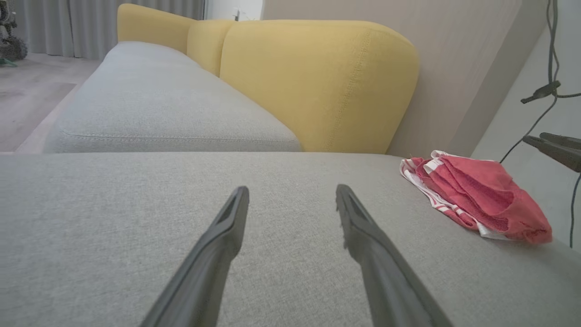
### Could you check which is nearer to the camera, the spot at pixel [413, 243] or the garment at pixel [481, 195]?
That's the spot at pixel [413, 243].

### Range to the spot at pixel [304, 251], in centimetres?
19 cm or so.

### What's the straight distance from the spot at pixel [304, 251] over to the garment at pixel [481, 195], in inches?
Roughly 11 in.

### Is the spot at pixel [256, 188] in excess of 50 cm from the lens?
no

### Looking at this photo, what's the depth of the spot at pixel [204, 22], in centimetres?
I'd estimate 176 cm.

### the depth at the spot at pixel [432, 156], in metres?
It's roughly 0.37 m from the lens.

